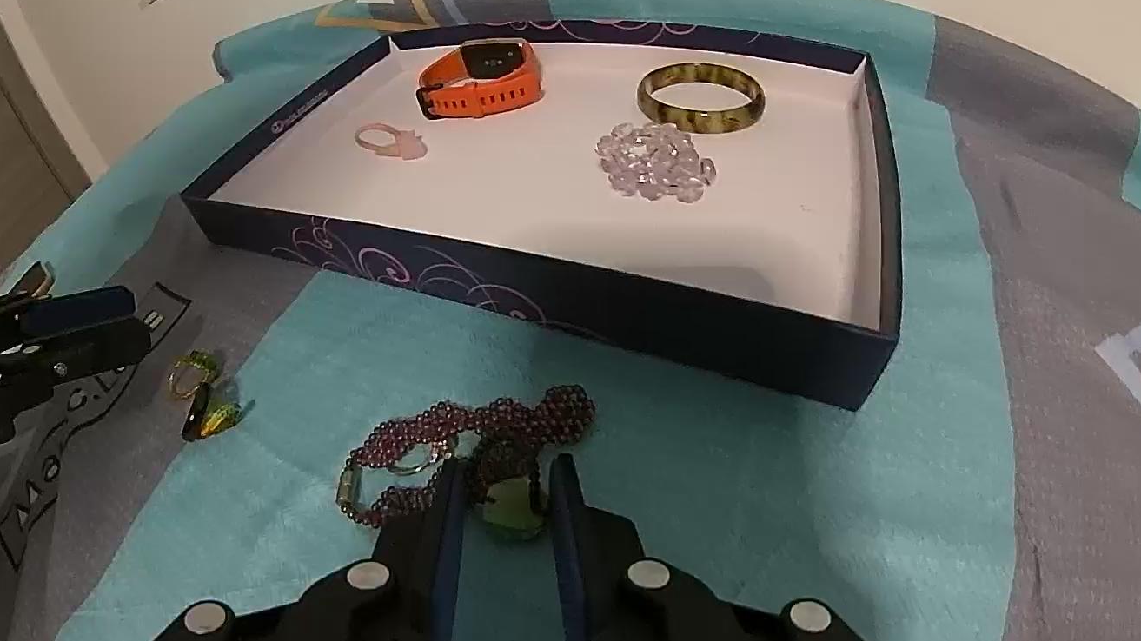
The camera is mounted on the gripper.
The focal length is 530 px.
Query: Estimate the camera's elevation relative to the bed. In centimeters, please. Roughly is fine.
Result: It's 12 cm up.
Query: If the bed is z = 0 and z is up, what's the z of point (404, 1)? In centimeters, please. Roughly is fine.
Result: Its height is 3 cm.
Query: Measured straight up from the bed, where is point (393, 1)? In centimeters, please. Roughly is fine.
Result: Its height is 3 cm.
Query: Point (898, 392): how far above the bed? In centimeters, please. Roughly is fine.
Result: It's 0 cm up.
